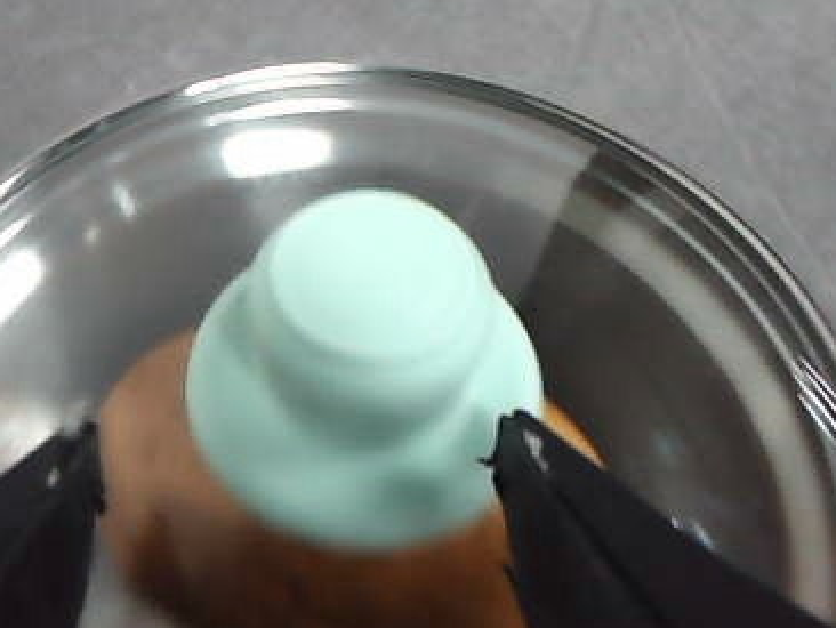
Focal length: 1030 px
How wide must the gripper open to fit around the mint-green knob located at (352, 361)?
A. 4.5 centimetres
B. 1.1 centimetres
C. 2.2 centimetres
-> A
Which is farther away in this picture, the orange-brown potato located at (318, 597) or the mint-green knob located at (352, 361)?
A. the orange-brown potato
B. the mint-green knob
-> A
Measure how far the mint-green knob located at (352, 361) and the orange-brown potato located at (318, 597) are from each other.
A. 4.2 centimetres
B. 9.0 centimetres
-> A
